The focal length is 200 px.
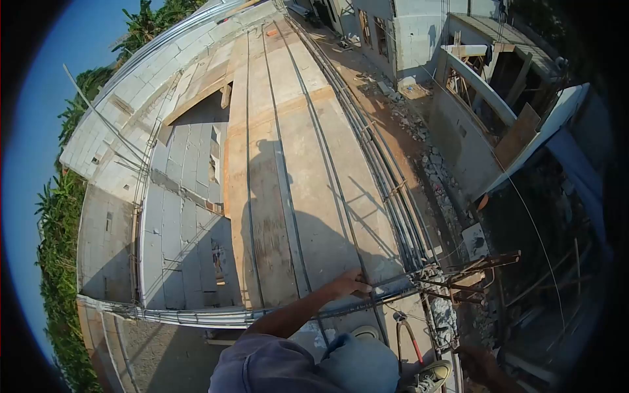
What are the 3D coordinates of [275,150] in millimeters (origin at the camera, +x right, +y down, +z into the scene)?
(-166, -214, 876)

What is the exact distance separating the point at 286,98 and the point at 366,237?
2.683 feet

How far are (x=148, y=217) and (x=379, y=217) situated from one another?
62.33 inches

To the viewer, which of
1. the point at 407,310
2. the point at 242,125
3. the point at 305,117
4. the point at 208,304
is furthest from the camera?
the point at 208,304

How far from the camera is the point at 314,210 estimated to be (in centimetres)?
71.3

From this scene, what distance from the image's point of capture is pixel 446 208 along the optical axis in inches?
161.01

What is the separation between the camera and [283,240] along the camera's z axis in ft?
2.336

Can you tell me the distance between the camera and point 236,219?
81.0cm

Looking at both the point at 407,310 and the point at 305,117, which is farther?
the point at 305,117

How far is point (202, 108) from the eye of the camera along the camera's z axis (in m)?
2.188

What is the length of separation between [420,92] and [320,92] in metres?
6.667

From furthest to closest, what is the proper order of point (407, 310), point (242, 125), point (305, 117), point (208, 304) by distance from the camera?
point (208, 304)
point (242, 125)
point (305, 117)
point (407, 310)

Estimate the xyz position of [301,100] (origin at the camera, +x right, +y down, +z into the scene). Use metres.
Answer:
(-0.053, -0.500, 0.941)

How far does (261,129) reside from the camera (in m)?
0.957

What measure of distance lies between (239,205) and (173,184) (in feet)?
4.032

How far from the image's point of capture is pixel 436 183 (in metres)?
4.463

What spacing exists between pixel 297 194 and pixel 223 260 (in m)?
1.738

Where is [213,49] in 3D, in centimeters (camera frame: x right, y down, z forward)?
(-137.8, -209.7, 199.5)

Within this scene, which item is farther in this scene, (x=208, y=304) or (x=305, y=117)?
(x=208, y=304)

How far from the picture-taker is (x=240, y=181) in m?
0.869

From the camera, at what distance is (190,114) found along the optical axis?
1.950 meters

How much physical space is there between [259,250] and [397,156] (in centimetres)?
455.7
